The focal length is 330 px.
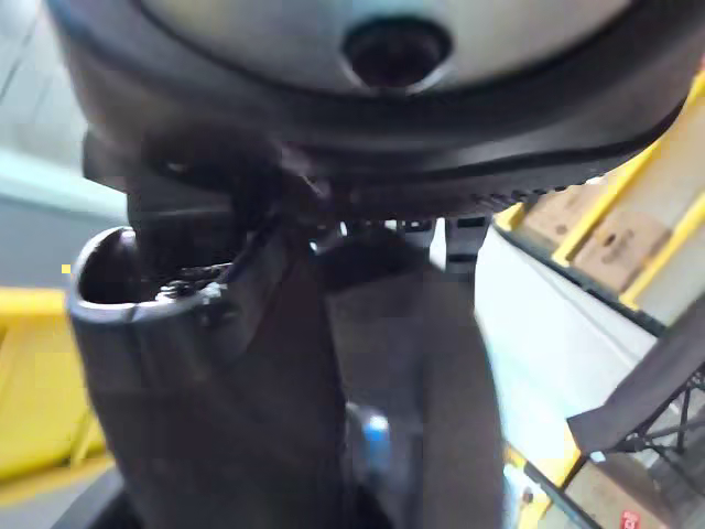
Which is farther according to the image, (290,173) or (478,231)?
(478,231)

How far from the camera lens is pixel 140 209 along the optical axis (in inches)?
2.71

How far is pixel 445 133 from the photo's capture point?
0.060m

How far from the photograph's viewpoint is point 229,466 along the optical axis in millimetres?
64

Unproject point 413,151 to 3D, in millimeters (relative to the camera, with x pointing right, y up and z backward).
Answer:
(10, 22, -62)

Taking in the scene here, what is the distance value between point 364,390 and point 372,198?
0.186 ft

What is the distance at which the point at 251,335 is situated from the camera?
6.0 centimetres

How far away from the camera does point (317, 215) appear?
2.97 inches

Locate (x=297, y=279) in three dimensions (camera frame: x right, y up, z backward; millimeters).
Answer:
(-14, -2, -74)

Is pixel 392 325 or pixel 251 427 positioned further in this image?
pixel 392 325

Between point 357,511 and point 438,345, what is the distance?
5.0 cm

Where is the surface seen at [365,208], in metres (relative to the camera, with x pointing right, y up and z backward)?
(0.001, 0.014, -0.073)

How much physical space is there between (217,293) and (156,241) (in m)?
0.028

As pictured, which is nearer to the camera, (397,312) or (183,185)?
(183,185)

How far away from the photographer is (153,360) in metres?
0.051

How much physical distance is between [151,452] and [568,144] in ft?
0.316

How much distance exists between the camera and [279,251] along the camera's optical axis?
71mm

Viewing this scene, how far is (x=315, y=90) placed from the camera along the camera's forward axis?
5.6 cm

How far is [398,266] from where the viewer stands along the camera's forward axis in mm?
117

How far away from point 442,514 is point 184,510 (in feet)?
0.211

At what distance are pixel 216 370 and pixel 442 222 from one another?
0.305ft
